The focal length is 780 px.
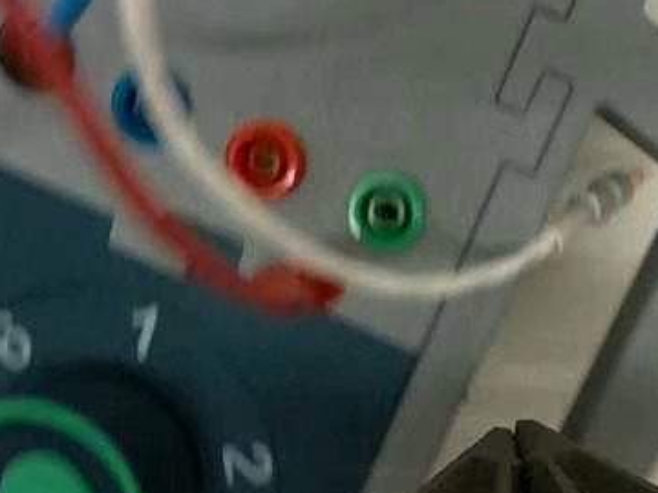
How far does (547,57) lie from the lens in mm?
126

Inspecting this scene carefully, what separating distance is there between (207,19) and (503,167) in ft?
0.19

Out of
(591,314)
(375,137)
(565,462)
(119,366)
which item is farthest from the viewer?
(591,314)

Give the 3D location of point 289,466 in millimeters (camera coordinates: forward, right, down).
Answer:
(150, -7, 42)

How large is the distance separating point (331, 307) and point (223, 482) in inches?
1.67

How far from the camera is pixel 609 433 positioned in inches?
5.15

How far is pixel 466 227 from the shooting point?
0.439 feet

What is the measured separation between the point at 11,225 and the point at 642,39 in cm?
12.0

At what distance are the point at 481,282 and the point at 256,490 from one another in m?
0.06

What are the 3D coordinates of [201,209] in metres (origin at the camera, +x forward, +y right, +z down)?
(0.148, -0.022, -0.006)

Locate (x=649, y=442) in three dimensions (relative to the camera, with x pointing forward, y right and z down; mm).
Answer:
(129, 57, 35)

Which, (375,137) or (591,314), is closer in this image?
(375,137)

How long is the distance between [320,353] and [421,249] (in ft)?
0.09

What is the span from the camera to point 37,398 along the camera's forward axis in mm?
144

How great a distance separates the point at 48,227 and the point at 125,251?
16mm

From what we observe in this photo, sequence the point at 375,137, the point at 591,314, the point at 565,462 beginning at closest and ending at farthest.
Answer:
the point at 565,462 < the point at 375,137 < the point at 591,314

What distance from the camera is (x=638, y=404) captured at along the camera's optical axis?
129 mm

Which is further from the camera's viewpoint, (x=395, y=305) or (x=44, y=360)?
(x=44, y=360)

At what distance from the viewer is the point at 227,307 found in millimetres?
150

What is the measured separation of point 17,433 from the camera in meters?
0.14

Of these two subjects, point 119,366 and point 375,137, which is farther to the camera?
point 119,366

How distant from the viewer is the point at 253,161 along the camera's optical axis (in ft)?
0.47

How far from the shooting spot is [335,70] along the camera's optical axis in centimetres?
13.7
